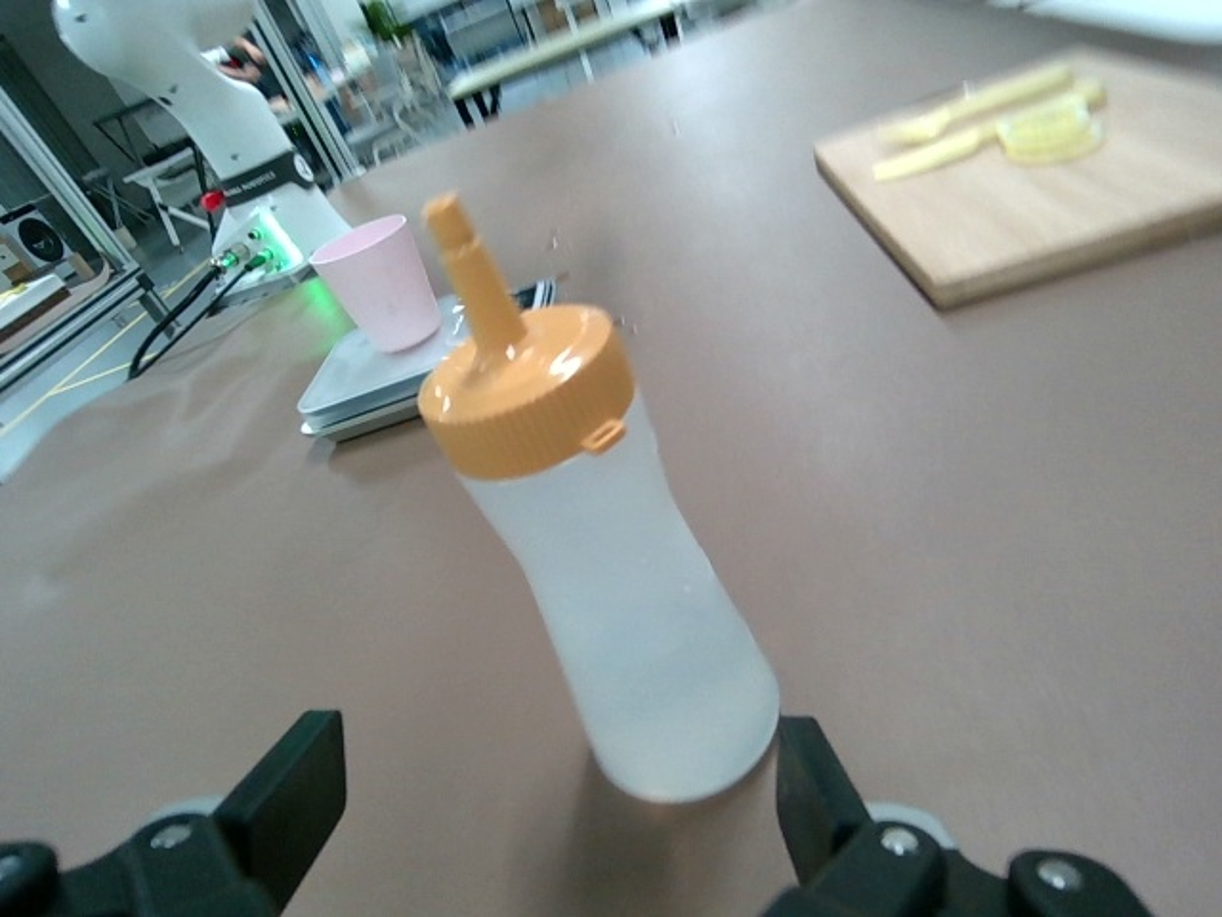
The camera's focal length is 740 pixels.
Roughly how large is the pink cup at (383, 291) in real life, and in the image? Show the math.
True size ≈ 9.9 cm
Edge pixels: (353, 230), (410, 345)
Apparent size = √((410 - 353)² + (345 - 230)²) = 128 px
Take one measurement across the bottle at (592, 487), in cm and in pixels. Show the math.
True size ≈ 4.8 cm
Edge pixels: (499, 534), (658, 455)
Apparent size = √((658 - 499)² + (534 - 455)²) = 178 px
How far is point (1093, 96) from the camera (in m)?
0.535
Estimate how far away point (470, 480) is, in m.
0.182
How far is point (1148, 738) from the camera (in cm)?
21.2
